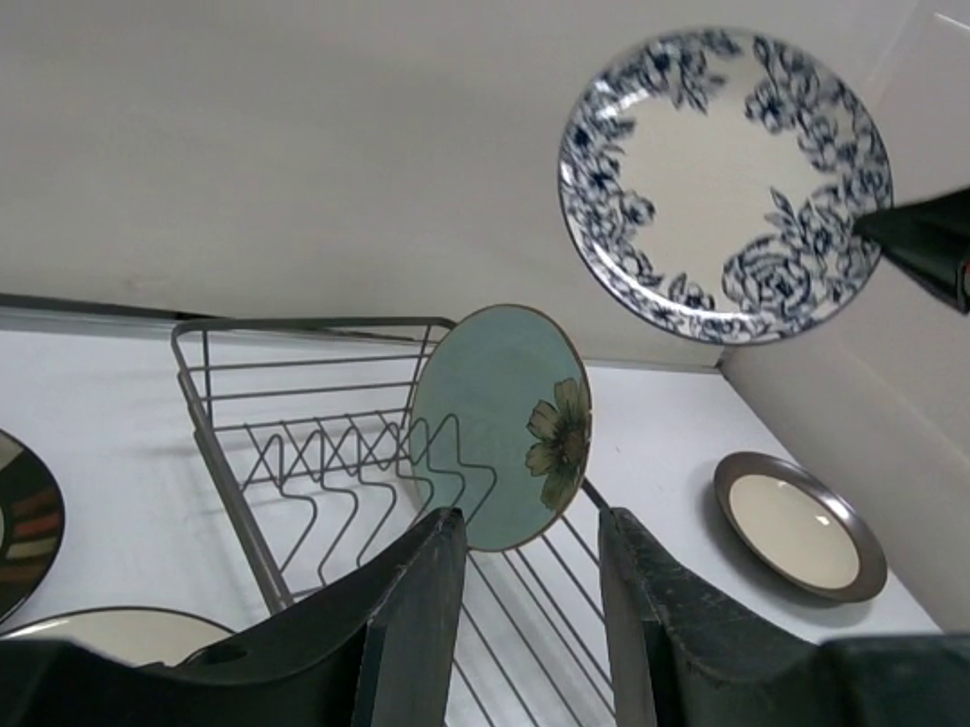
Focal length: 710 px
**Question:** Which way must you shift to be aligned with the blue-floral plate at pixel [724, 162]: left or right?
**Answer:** Right.

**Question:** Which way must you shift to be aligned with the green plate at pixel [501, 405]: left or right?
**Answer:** Left.

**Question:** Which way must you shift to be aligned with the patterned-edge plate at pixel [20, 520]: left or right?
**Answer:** Left.

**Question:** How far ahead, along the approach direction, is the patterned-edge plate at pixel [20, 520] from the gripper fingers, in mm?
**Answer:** 161 millimeters.

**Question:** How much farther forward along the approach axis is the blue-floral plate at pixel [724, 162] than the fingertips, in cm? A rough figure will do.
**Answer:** 35 centimeters.

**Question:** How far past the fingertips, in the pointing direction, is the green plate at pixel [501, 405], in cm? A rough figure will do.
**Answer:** 30 centimeters.

